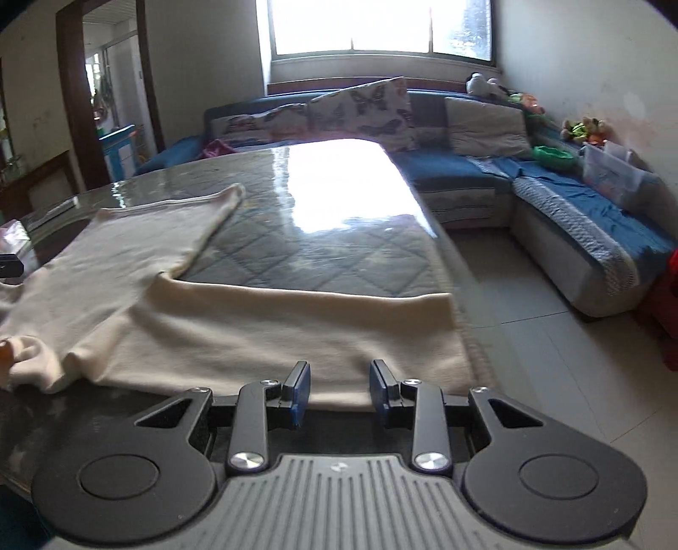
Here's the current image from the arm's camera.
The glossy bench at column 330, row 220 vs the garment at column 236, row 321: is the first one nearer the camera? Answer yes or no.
no

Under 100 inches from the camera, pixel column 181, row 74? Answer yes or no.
yes

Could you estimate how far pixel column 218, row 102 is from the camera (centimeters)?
169.3 centimeters

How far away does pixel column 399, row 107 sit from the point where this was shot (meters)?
1.632 meters

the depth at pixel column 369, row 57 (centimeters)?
205.6 centimeters

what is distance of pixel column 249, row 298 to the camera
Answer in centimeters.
23.0 centimeters

